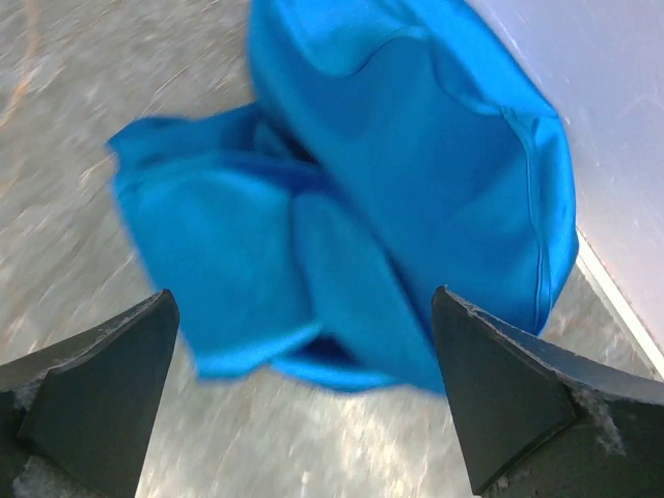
> what is distance of point (584, 248) to the camera
In millimetres, please.
It's about 297 mm away.
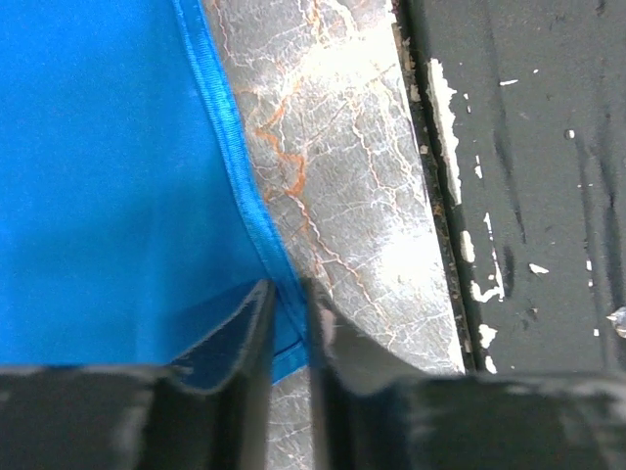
> what is distance of point (132, 376) to the camera
In millimetres, please.
It's about 33 mm away.
